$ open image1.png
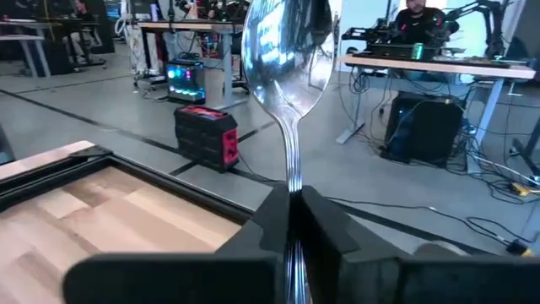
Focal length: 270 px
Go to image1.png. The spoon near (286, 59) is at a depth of 11 centimeters.
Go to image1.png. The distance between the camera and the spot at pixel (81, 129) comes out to 266 centimeters.
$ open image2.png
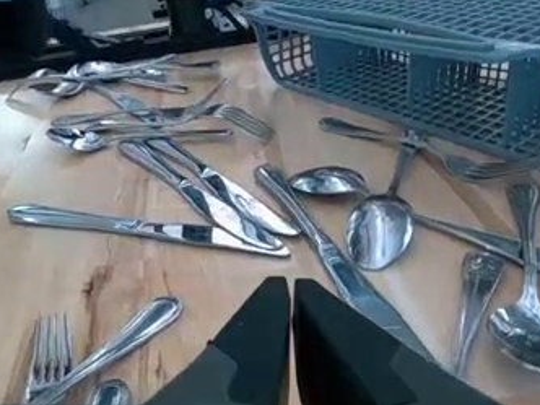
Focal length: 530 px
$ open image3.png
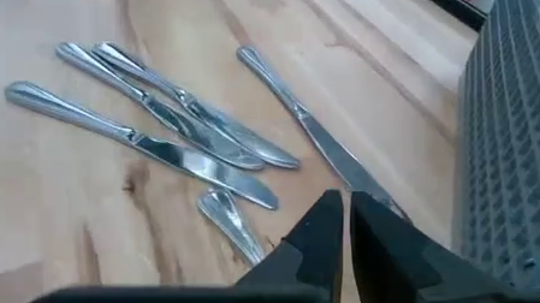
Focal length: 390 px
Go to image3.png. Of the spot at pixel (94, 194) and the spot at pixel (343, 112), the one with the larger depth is the spot at pixel (343, 112).
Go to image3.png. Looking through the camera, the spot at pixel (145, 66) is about 35 centimeters away.
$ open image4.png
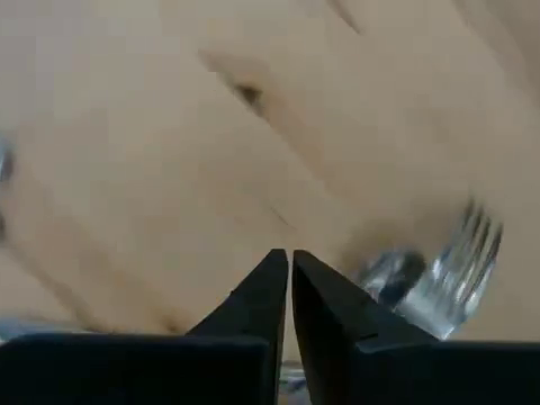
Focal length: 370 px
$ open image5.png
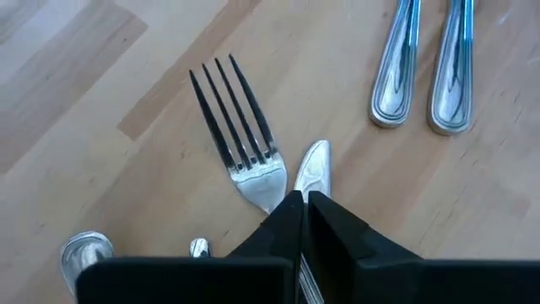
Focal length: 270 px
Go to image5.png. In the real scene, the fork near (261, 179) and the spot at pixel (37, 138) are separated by 13 centimeters, point to point.
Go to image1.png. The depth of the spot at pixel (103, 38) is 515 centimeters.
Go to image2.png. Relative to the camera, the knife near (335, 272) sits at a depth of 30 centimeters.
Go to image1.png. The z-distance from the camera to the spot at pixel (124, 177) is 53 centimeters.
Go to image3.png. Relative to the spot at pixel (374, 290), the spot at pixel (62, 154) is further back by 19 centimeters.
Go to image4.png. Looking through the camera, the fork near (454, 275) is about 19 centimeters away.
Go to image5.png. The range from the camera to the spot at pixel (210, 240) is 13 centimeters.
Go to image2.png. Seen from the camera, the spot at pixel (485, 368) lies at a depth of 25 centimeters.
